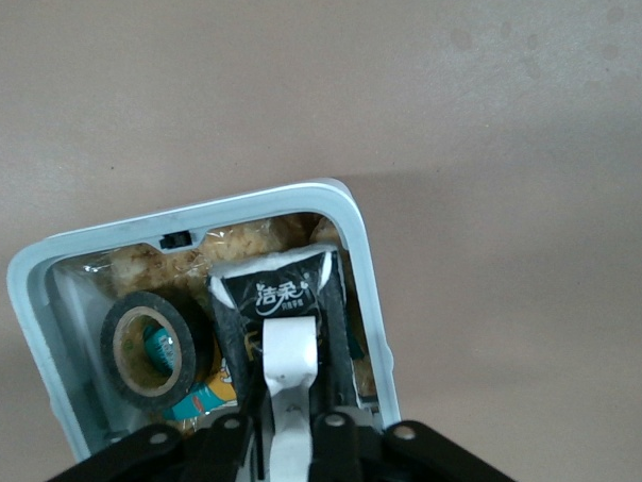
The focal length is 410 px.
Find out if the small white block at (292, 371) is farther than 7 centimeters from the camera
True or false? True
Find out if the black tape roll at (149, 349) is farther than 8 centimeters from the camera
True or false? True
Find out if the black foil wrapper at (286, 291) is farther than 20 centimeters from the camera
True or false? False
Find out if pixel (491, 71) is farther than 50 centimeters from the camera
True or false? False
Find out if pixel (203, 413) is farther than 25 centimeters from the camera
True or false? False
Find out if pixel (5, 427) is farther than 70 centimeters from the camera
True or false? False
